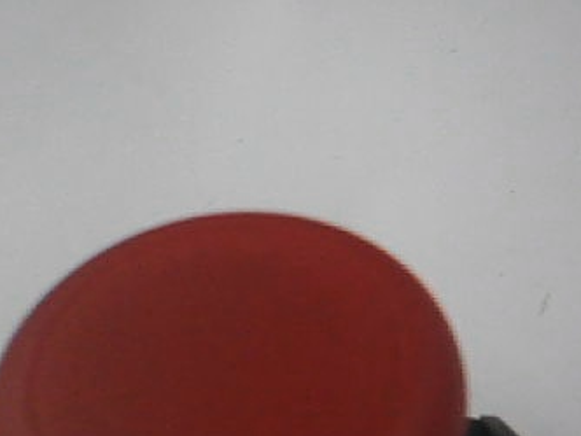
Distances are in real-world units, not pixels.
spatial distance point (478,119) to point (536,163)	1.8 cm.
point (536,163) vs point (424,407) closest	Point (424,407).
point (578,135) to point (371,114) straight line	4.5 cm.
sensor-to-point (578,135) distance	18.4 cm.
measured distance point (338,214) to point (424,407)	10.8 cm.
